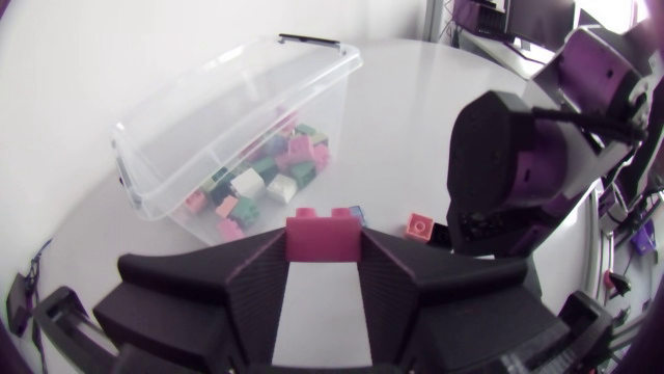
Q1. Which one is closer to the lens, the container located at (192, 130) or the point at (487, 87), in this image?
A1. the container located at (192, 130)

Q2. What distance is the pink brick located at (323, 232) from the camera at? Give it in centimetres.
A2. about 9.5 centimetres

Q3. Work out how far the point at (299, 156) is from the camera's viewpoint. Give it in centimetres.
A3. about 27.9 centimetres

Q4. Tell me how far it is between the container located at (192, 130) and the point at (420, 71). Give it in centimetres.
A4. about 59.6 centimetres

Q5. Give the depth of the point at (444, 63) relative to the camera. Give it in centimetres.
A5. about 63.6 centimetres

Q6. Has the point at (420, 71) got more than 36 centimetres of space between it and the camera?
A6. yep

